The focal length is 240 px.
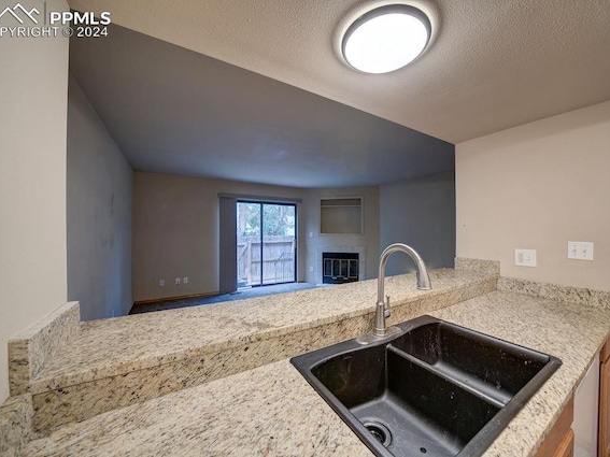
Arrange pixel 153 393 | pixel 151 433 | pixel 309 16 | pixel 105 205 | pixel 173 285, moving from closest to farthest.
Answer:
pixel 151 433 → pixel 153 393 → pixel 309 16 → pixel 105 205 → pixel 173 285

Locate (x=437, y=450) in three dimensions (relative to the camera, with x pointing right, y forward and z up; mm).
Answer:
(444, 776, -735)

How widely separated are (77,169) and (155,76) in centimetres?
98

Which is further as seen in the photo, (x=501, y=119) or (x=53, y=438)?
(x=501, y=119)

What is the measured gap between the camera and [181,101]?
2105 mm

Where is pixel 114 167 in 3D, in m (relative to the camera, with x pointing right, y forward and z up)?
(-2.41, 3.29, 0.78)

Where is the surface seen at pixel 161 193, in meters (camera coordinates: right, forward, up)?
(-2.81, 5.05, 0.71)

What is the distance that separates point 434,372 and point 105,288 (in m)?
3.37

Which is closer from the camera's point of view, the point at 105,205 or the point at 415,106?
the point at 415,106

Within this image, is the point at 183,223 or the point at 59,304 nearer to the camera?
the point at 59,304

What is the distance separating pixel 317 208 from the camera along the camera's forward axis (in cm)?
638

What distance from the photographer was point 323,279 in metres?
6.44

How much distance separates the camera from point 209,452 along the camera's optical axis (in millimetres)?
523

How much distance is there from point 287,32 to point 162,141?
2757 millimetres

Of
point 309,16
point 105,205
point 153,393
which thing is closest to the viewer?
point 153,393

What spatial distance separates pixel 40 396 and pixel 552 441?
137 cm

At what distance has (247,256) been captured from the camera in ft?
19.6

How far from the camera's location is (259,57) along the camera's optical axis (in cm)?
111

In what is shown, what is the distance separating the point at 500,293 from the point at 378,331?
1282 mm

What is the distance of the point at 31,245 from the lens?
64 cm

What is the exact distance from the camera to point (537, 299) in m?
1.49

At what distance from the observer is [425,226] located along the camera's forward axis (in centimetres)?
492

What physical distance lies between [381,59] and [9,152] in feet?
3.87
